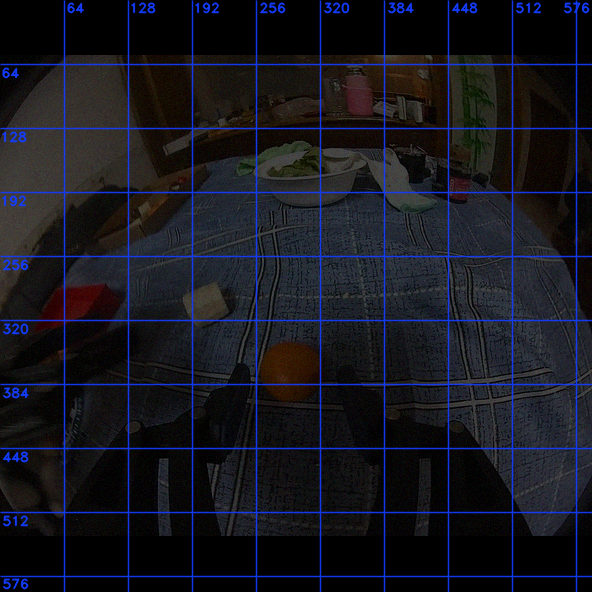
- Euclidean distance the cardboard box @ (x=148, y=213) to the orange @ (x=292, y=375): 40.1 centimeters
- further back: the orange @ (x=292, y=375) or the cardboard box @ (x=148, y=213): The cardboard box
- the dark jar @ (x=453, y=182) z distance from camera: 22.6 centimeters
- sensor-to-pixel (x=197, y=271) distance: 22.0 centimeters
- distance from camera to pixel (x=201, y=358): 15.7 centimeters
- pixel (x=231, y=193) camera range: 35.8 centimeters
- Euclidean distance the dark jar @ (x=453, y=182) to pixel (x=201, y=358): 37.7 centimeters
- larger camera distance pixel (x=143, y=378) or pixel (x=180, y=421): Pixel (x=143, y=378)
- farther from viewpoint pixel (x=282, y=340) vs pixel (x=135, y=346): Pixel (x=282, y=340)
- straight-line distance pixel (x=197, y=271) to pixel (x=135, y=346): 12.9 centimeters
